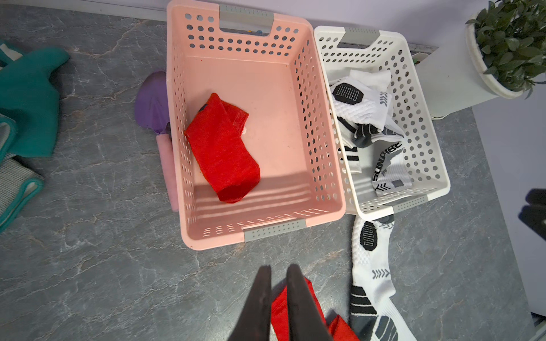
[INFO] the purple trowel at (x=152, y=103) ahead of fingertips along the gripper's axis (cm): 22.3
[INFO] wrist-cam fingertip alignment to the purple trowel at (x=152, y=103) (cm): left by 17.6, up by 4.2
